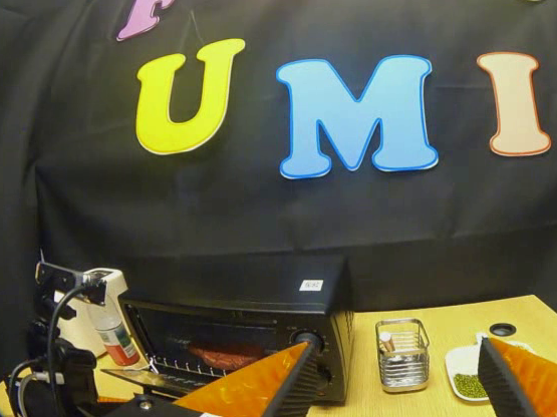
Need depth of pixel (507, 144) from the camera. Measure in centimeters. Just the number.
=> 53.4
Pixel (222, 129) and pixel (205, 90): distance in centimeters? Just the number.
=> 12.8
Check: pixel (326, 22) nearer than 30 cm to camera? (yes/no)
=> No
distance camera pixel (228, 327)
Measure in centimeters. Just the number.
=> 38.6
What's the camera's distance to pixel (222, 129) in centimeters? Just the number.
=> 72.1
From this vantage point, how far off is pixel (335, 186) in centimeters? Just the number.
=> 65.4
